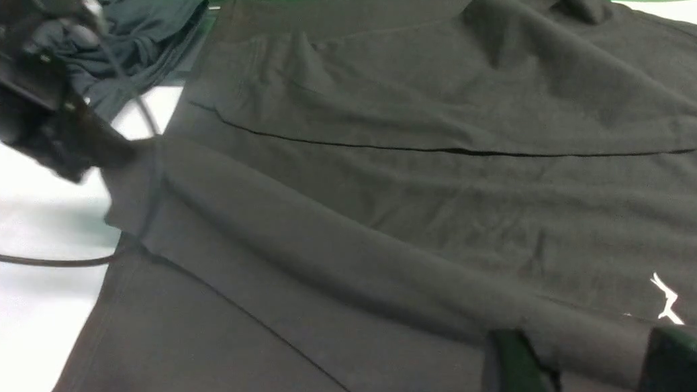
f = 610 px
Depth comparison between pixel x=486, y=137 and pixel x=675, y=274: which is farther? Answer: Pixel x=486, y=137
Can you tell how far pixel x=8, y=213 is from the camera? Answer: Around 23.7 inches
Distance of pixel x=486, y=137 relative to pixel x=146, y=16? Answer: Around 15.6 inches
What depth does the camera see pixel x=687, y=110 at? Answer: Around 19.8 inches
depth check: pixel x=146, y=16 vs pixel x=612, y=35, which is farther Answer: Pixel x=146, y=16
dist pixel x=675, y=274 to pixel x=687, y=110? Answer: Around 5.8 inches
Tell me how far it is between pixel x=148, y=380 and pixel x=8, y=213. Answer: Around 10.1 inches
